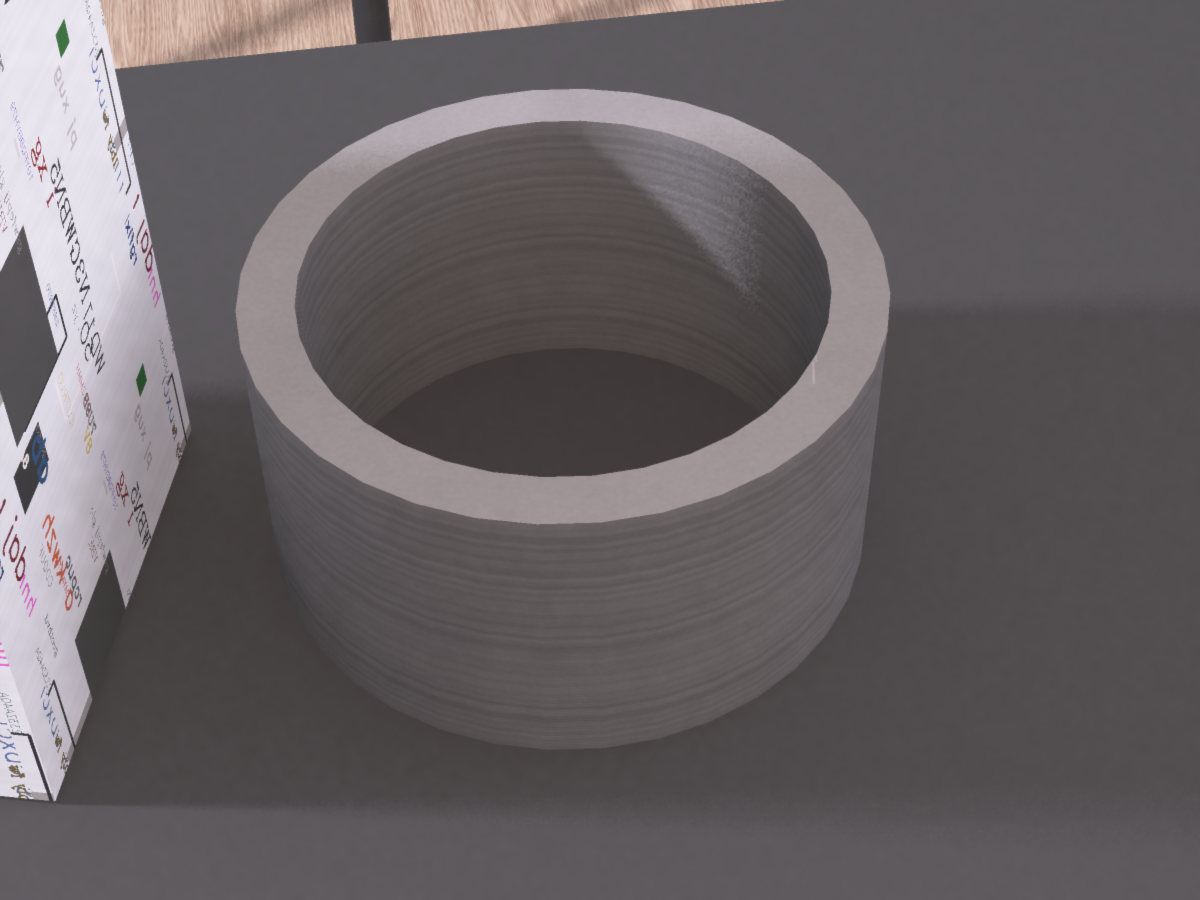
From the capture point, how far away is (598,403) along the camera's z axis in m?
0.351

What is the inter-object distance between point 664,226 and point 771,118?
77mm

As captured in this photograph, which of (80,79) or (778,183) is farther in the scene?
(778,183)

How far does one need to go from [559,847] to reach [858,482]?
0.218ft

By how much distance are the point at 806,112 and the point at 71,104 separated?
16.9 cm

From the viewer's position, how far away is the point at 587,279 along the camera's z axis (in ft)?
1.147

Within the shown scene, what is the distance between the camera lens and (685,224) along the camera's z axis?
1.098ft

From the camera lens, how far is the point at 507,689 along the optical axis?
29.3 cm

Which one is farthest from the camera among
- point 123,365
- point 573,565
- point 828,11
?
point 828,11

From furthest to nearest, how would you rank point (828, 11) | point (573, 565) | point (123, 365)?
point (828, 11) > point (123, 365) > point (573, 565)

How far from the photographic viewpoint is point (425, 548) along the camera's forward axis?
276 millimetres

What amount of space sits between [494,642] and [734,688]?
1.51 inches

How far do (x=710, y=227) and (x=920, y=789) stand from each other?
0.309ft

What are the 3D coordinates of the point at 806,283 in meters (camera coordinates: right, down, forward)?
(0.031, -0.025, 0.316)

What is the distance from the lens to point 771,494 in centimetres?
27.7

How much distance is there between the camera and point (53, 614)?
289mm

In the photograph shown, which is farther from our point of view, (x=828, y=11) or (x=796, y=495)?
(x=828, y=11)

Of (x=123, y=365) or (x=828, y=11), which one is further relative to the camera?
(x=828, y=11)

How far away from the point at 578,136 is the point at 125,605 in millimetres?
100

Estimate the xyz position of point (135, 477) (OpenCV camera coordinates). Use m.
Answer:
(-0.070, 0.004, 0.320)

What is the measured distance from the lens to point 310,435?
0.279m

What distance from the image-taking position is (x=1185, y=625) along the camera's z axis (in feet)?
1.040

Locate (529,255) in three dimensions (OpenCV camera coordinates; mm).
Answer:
(-12, -32, 345)
